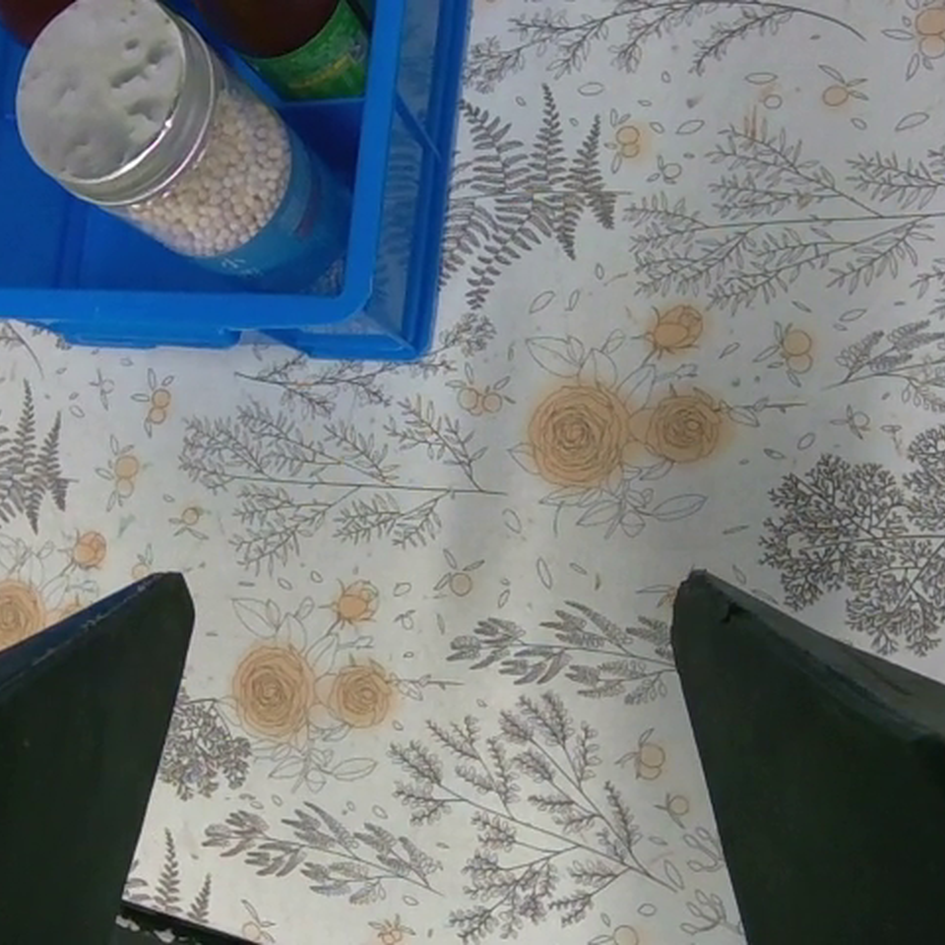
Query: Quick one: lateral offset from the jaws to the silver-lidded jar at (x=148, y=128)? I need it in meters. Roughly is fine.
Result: left 0.08 m
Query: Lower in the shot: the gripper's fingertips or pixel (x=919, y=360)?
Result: the gripper's fingertips
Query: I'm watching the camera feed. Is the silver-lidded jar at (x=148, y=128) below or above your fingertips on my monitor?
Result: above
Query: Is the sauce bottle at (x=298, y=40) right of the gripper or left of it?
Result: left
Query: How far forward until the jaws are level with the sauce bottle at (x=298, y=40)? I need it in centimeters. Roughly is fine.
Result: about 23 cm
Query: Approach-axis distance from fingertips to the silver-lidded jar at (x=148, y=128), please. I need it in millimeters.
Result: about 137 mm
